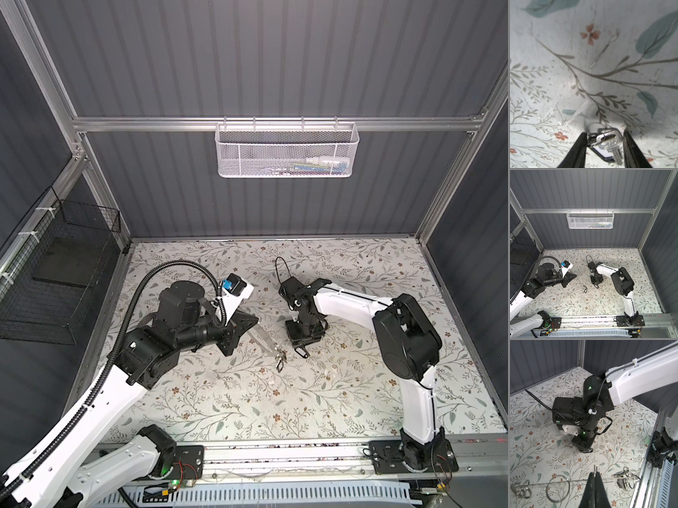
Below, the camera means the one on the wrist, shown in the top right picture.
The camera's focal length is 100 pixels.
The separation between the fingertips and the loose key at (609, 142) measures 0.8 centimeters.
